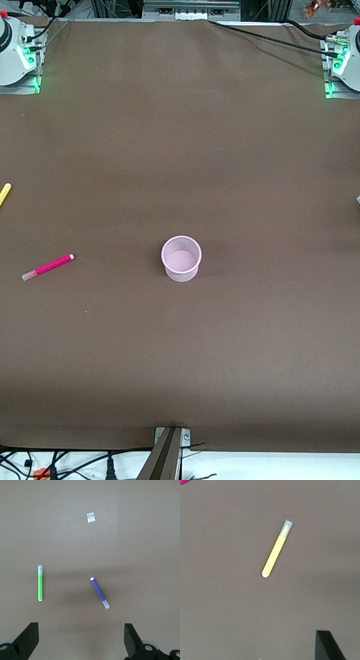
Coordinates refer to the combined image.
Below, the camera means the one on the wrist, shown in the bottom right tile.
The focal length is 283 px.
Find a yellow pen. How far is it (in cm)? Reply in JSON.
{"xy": [276, 549], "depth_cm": 60.2}
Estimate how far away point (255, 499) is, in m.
0.582
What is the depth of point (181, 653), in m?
0.675
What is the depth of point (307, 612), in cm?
62.9
